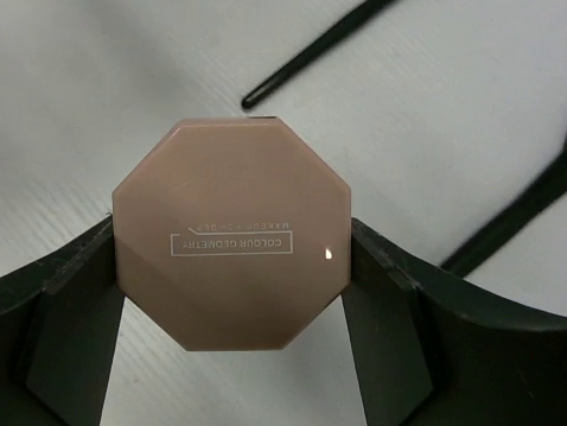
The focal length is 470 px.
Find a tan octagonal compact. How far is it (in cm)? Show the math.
Pixel: (231, 250)
Edge pixels: (150, 153), (314, 317)
Apparent span = sqrt((314 - 150)^2 + (317 - 153)^2) = 232 px
Real span ≈ 6.1 cm
Distance from the camera = focal length * real span / apparent span = 470 * 6.1 / 232 = 12.4 cm
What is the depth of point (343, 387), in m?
0.242
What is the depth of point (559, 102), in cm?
26.6
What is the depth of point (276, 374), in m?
0.245
